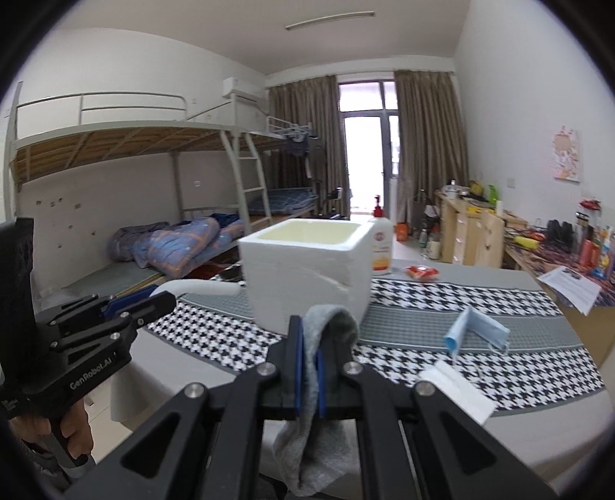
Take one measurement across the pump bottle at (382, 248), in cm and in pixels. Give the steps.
Real size ≈ 16.5 cm
Edge pixels: (381, 207), (384, 274)
Size in the image = √((384 − 381)² + (274 − 207)²) = 67 px
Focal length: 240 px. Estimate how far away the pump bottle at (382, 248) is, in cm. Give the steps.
Depth = focal length × real size ÷ size in the image = 240 × 16.5 ÷ 67 = 59.1 cm
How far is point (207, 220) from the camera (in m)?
1.715
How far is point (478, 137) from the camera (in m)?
2.127
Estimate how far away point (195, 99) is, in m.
2.290
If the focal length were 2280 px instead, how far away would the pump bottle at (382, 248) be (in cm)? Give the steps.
Depth = focal length × real size ÷ size in the image = 2280 × 16.5 ÷ 67 = 561.5 cm
